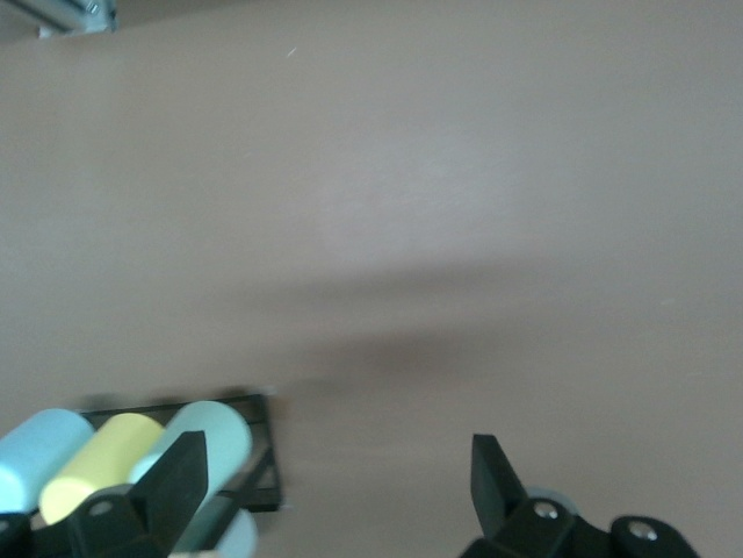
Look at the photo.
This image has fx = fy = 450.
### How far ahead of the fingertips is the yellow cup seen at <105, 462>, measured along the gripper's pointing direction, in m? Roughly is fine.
0.19 m

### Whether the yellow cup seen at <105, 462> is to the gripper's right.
No

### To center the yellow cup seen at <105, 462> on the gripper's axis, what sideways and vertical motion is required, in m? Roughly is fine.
Left by 0.21 m and down by 0.11 m

